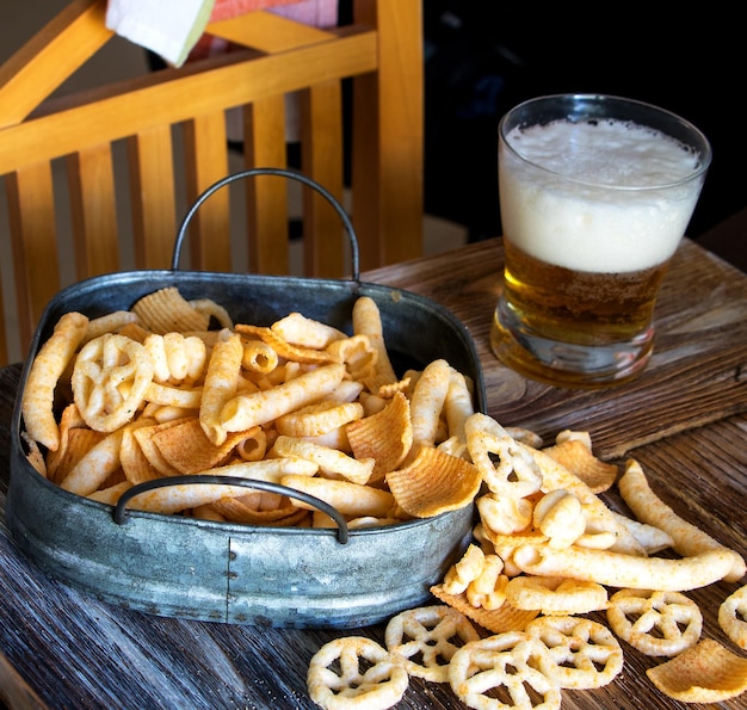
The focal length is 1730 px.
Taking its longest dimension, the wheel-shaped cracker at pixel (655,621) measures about 36 mm.
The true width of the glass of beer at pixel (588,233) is 78 mm.
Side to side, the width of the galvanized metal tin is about 174 mm.
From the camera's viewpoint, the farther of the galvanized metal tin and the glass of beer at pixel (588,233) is the glass of beer.
